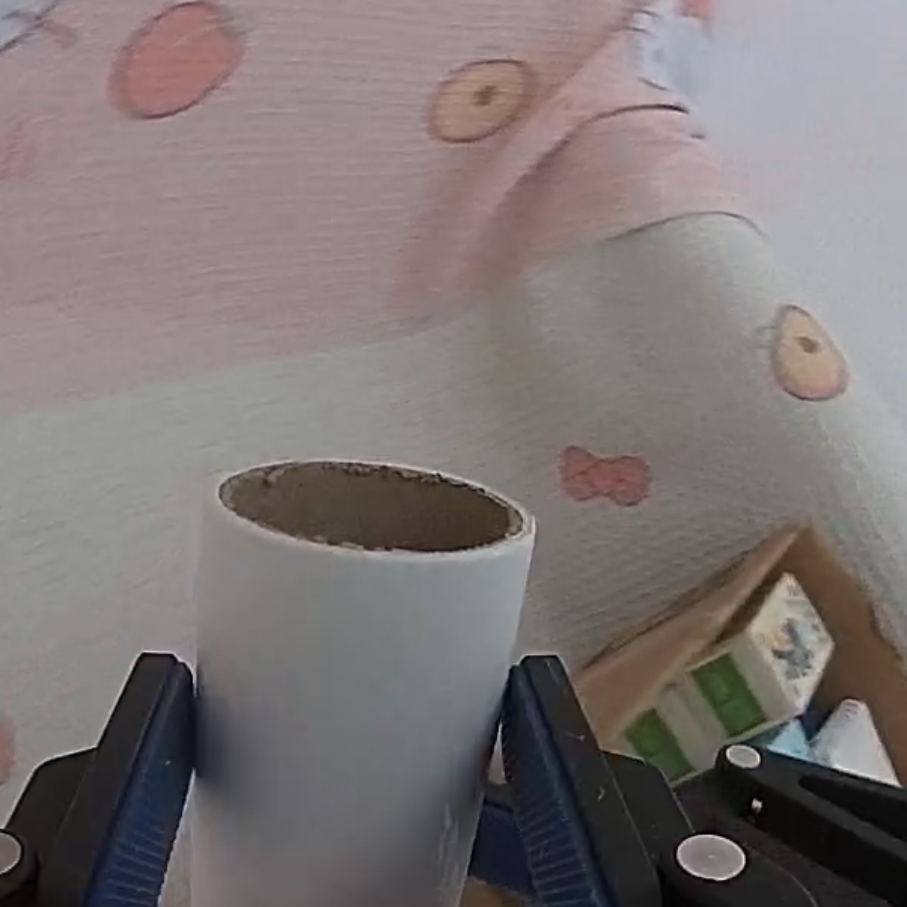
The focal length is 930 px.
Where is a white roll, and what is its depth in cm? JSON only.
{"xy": [360, 595], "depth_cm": 10.6}
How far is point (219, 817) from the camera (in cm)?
11.5
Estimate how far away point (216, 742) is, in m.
0.114
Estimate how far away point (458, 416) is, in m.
0.602
